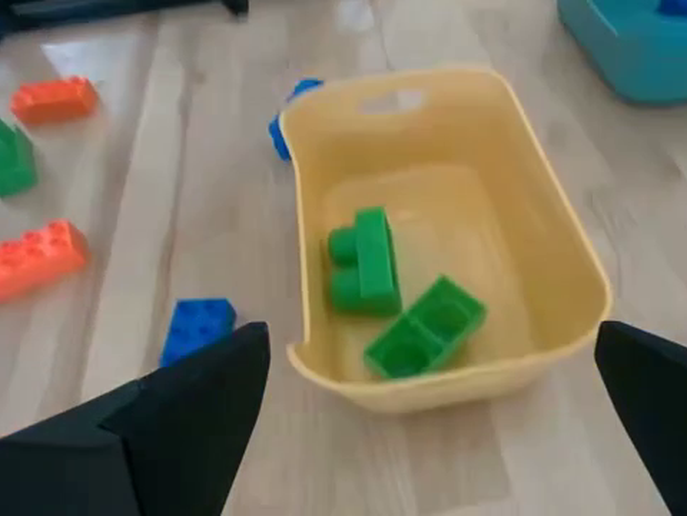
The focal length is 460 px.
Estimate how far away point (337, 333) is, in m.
0.269
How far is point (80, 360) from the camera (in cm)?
27.5
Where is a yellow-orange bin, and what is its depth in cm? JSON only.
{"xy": [412, 142], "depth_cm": 31.6}
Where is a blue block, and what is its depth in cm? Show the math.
Location: (203, 320)
Edges: (166, 336), (230, 304)
Apparent size = sqrt((230 - 166)^2 + (336 - 304)^2) = 72 px
Actual size ≈ 3.9 cm
Distance = focal length * actual size / apparent size = 460 * 3.9 / 72 = 24.9 cm
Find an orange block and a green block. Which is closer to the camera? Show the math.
Orange block: at (19, 265), depth ≈ 29.9 cm
Green block: at (417, 346), depth ≈ 24.2 cm
Comparison: 24.2 < 29.9
Closer: green block
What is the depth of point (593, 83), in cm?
38.8
